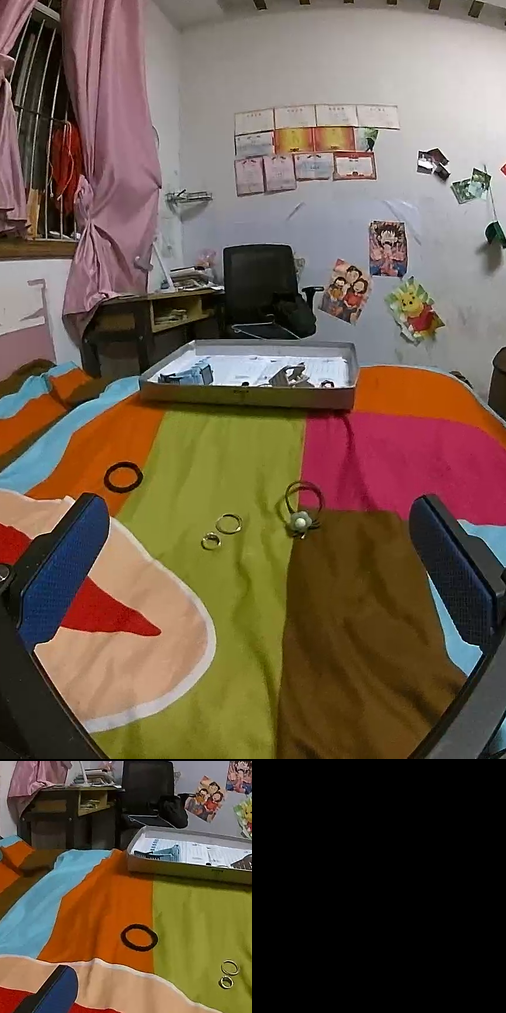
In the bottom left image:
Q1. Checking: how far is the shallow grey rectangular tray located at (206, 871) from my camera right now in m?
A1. Approximately 0.487 metres.

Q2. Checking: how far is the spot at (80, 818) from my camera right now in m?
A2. Approximately 1.339 metres.

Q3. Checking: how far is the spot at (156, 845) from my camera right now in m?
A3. Approximately 0.662 metres.

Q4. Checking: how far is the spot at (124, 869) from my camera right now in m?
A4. Approximately 0.553 metres.

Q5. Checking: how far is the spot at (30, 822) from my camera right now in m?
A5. Approximately 1.352 metres.

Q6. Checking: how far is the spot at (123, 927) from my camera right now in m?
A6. Approximately 0.427 metres.

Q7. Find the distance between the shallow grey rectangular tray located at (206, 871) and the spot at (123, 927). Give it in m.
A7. Around 0.199 metres.

